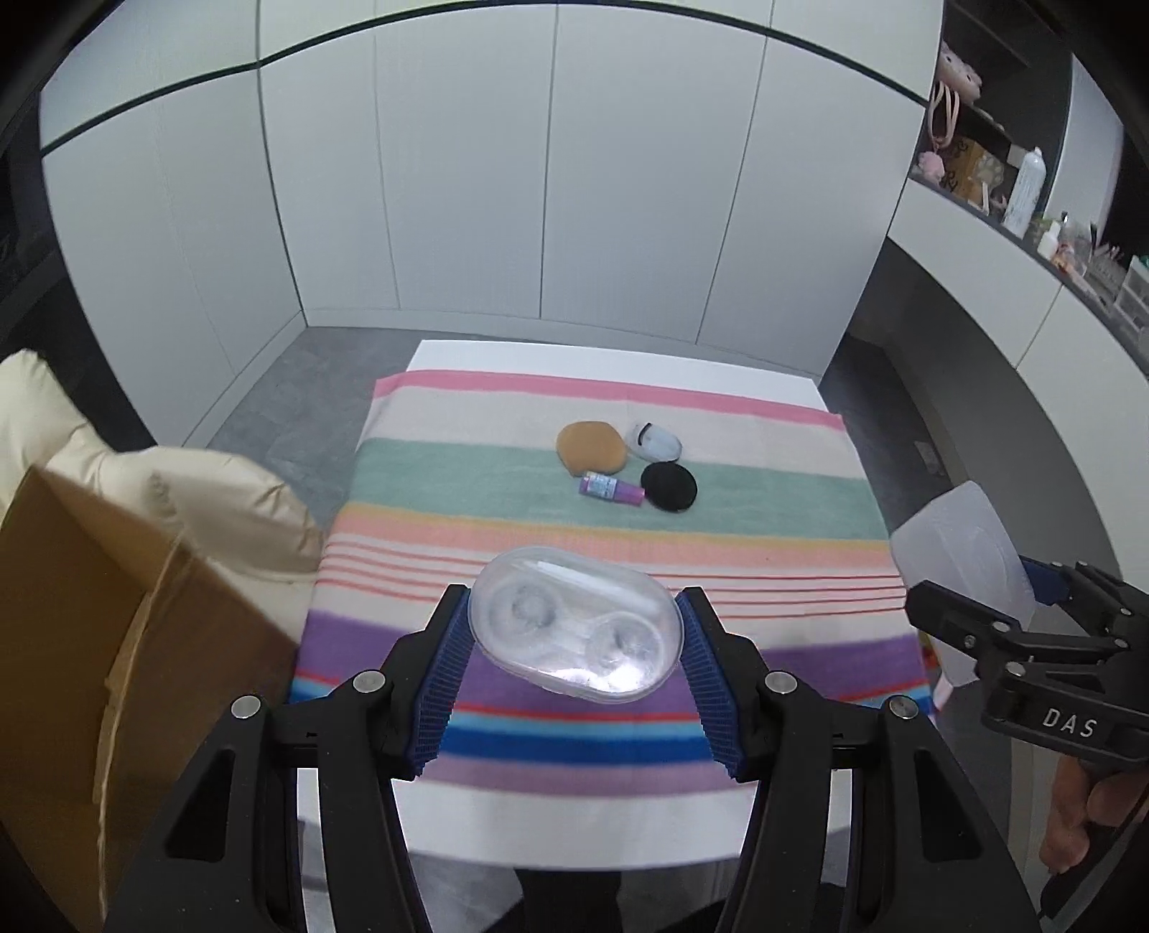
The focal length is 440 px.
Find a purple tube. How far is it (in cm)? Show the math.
Pixel: (611, 489)
Edges: (579, 482), (645, 497)
Span in pixels = sqrt((645 - 579)^2 + (497 - 482)^2) = 68 px
Real span ≈ 5.8 cm
Depth = focal length * real span / span in pixels = 440 * 5.8 / 68 = 37.5 cm
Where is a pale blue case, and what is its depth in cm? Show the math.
Pixel: (654, 442)
Edges: (631, 432), (680, 457)
Span in pixels = sqrt((680 - 631)^2 + (457 - 432)^2) = 55 px
Real span ≈ 5.3 cm
Depth = focal length * real span / span in pixels = 440 * 5.3 / 55 = 42.4 cm
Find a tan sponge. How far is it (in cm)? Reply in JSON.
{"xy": [591, 446], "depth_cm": 41.3}
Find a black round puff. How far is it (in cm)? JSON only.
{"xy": [668, 485], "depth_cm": 39.5}
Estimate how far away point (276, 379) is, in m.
1.15
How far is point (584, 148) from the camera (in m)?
0.84
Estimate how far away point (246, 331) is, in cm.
102.7
